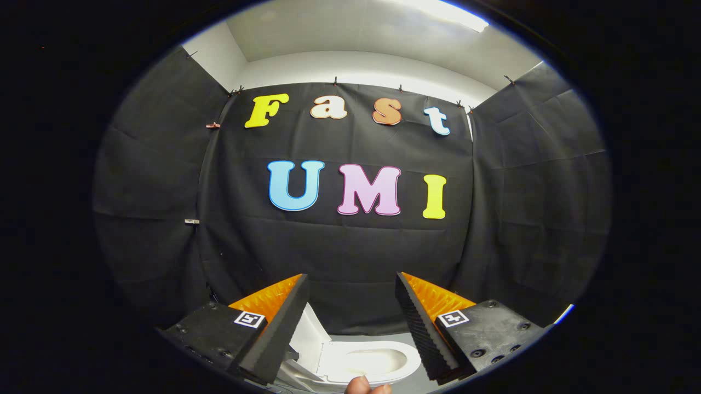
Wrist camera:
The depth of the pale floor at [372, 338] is 960 mm.
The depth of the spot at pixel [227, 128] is 866 mm.
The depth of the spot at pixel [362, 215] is 947 mm.
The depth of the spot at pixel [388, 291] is 943 mm.
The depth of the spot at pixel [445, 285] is 1004 mm.
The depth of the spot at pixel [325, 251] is 908 mm.
